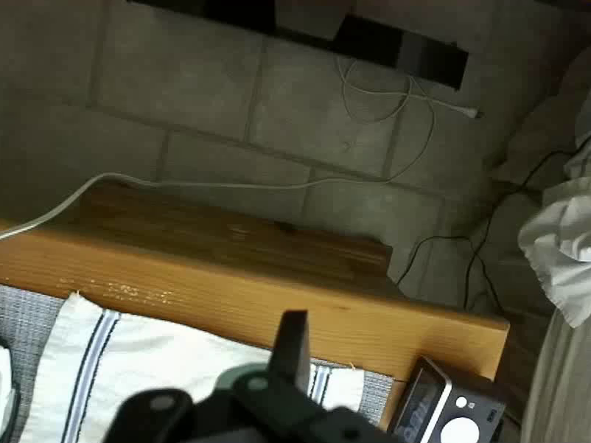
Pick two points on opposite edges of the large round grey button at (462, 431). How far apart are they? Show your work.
Physical size ≈ 3.9 cm
Opposite edges: (440, 432), (479, 431)
Size in the image = √((479 - 440)² + (432 - 431)²) = 39 px
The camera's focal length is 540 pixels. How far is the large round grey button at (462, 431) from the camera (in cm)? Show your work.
Distance = focal length × physical size / size in the image = 540 × 3.9 / 39 = 54.0 cm
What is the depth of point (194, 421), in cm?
11.0
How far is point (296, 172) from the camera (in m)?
1.183
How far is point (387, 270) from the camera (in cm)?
125.4
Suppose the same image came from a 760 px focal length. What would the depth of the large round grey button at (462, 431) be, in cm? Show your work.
Distance = focal length × physical size / size in the image = 760 × 3.9 / 39 = 76.0 cm
